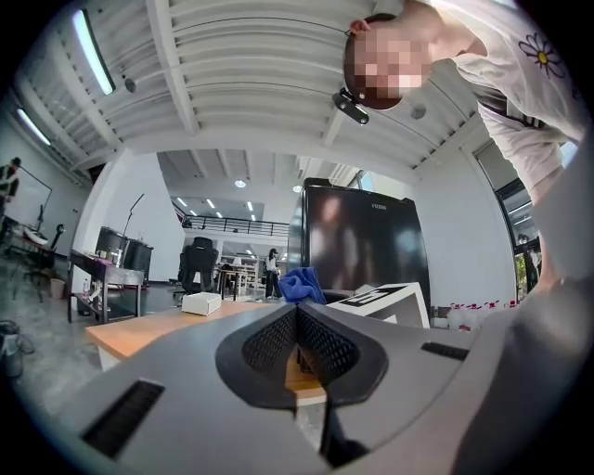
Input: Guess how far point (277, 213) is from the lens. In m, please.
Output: roughly 5.96 m
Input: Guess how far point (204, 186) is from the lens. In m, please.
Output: roughly 5.22 m
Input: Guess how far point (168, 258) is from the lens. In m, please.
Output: roughly 3.77 m
